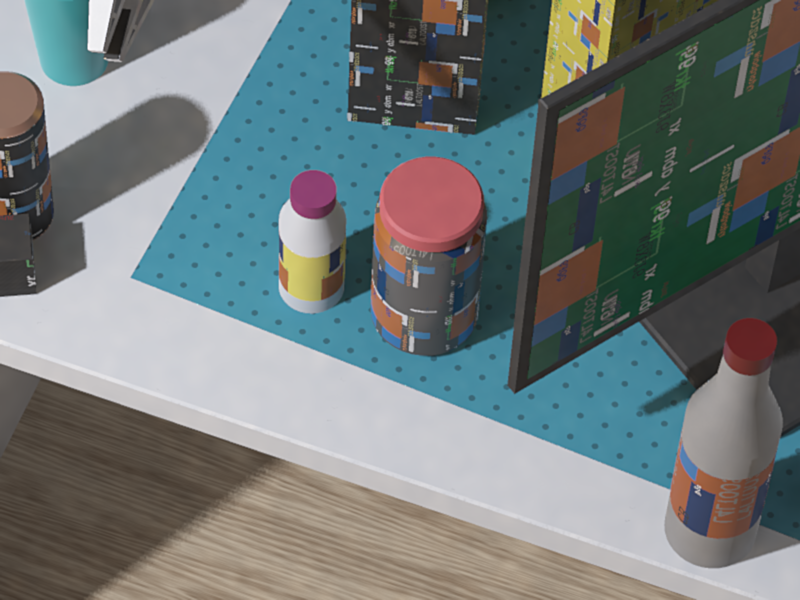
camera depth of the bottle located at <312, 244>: 2.3 m
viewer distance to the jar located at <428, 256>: 2.2 m
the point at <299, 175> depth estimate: 2.3 m
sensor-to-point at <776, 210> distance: 2.3 m
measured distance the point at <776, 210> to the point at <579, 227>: 0.2 m
